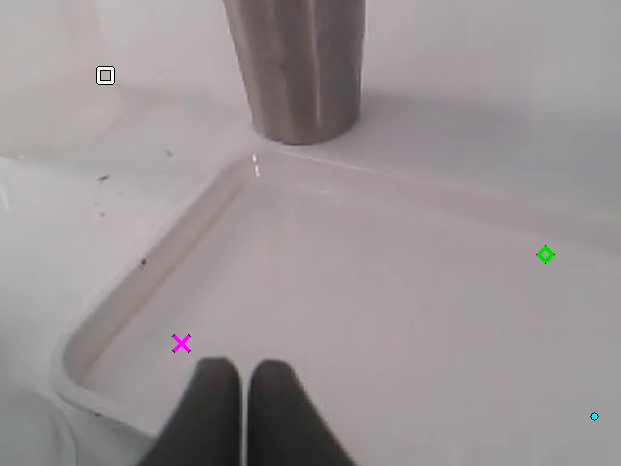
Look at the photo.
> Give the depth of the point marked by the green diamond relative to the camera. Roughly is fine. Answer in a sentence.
In this image, the depth of the point marked by the green diamond is roughly 36 cm.
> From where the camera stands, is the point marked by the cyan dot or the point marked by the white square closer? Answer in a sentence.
Of the point marked by the white square and the point marked by the cyan dot, the one nearer the lens is the point marked by the cyan dot.
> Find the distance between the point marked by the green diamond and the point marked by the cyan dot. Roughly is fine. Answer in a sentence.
The actual distance between the point marked by the green diamond and the point marked by the cyan dot is close to 8 cm.
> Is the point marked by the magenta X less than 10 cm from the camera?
Nope.
